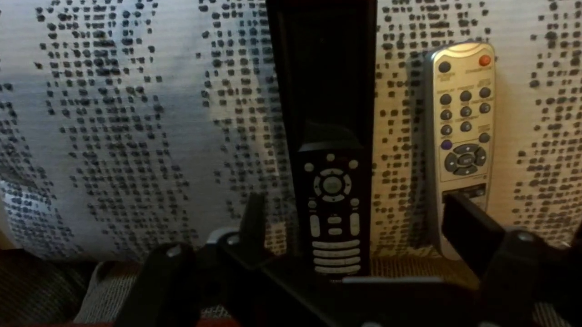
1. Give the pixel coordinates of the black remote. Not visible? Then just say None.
[330, 91]
